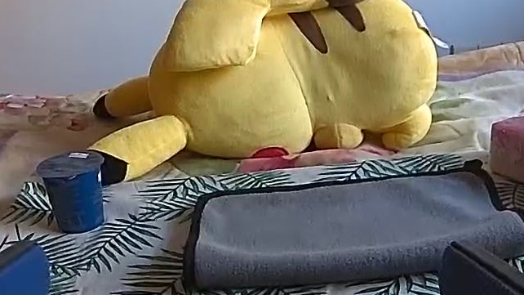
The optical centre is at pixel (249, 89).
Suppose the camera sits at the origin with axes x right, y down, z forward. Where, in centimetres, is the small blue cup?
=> (-17.0, 7.9, 56.5)
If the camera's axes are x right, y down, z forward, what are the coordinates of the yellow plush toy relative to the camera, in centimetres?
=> (5.3, -4.3, 77.5)
